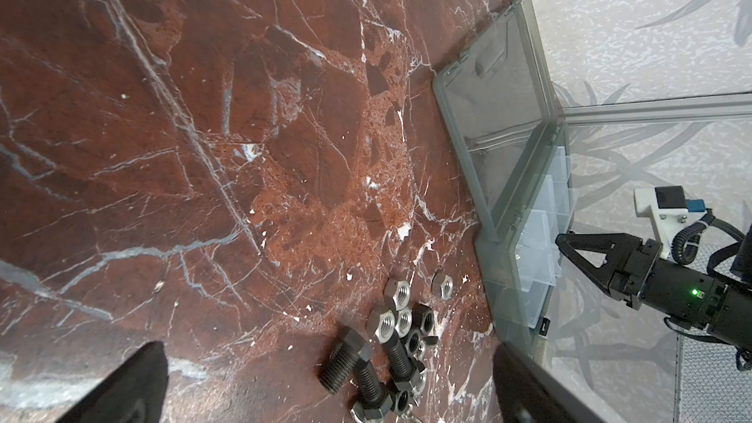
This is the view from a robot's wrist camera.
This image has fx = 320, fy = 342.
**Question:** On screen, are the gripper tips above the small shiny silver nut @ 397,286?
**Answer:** no

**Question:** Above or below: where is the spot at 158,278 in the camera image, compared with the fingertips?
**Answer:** above

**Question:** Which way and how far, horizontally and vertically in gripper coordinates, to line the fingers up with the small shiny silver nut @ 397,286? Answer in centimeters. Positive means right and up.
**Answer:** [6.1, -12.5]

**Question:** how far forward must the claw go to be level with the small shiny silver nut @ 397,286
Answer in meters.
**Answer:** 0.159

